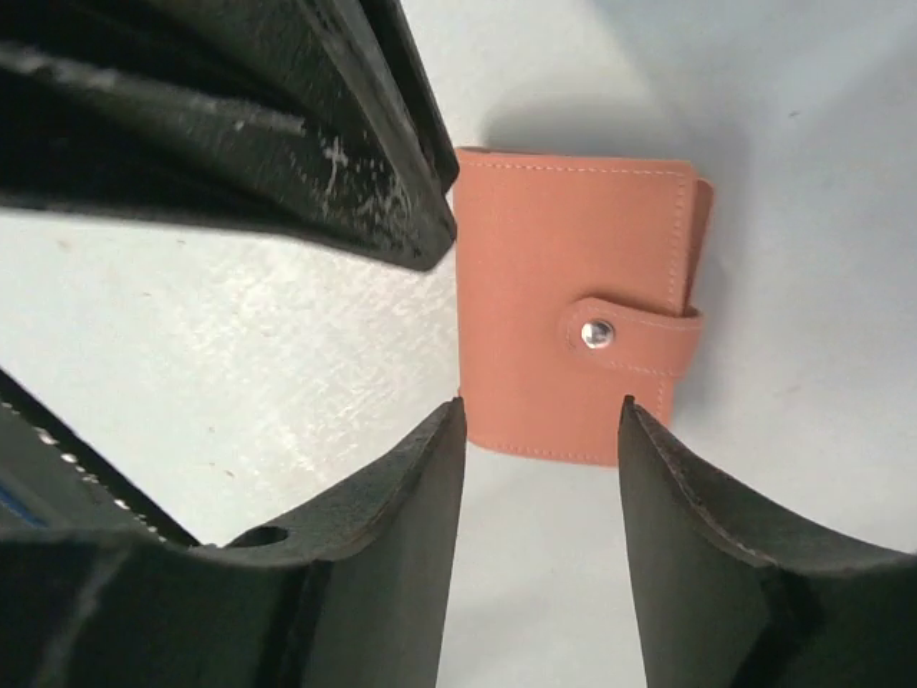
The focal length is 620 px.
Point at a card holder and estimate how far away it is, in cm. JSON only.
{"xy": [581, 228], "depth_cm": 18.0}
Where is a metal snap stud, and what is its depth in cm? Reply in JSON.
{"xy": [598, 330], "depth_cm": 19.0}
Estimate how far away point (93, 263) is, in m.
0.25
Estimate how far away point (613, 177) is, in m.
0.17
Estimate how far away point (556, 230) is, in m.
0.18
